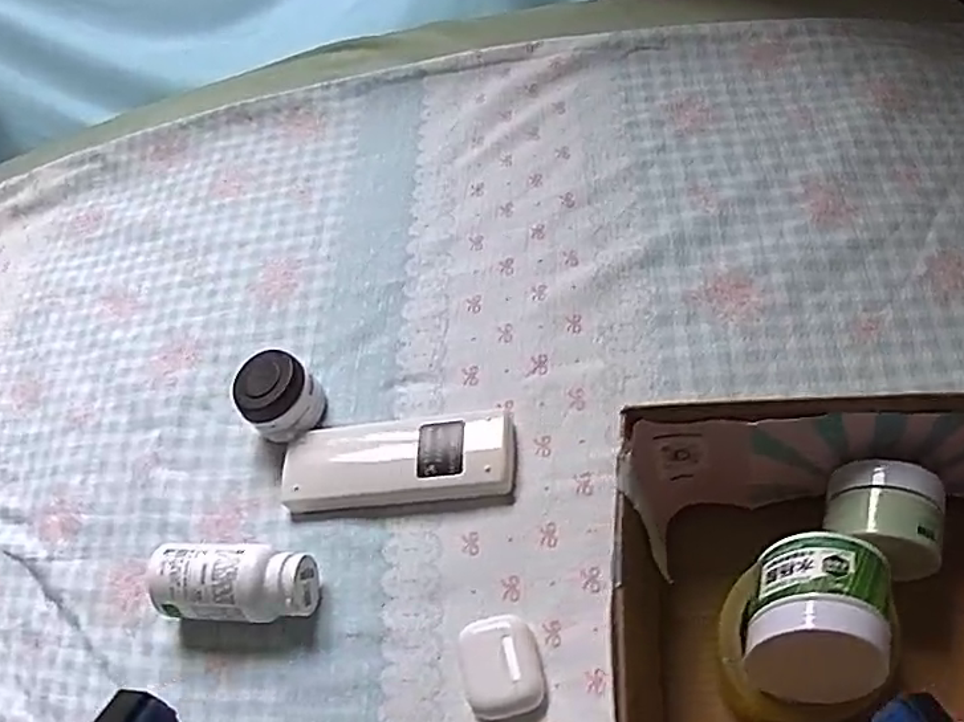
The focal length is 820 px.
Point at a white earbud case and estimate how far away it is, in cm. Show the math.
Pixel: (503, 668)
Endpoints: (462, 679), (543, 663)
Span in the image = √((543 - 462)² + (679 - 663)²) = 83 px
Actual span ≈ 4.6 cm
Distance from the camera = focal length × actual span / span in the image = 820 × 4.6 / 83 = 45.4 cm
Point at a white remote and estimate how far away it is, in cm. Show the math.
Pixel: (401, 466)
Endpoints: (394, 421), (401, 508)
Span in the image = √((401 - 394)² + (508 - 421)²) = 87 px
Actual span ≈ 5.8 cm
Distance from the camera = focal length × actual span / span in the image = 820 × 5.8 / 87 = 54.7 cm
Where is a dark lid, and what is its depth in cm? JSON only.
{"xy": [277, 394], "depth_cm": 52.3}
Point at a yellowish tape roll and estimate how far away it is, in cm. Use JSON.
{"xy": [752, 672], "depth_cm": 35.9}
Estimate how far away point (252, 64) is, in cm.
101.5
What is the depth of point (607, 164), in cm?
61.7
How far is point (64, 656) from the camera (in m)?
0.509
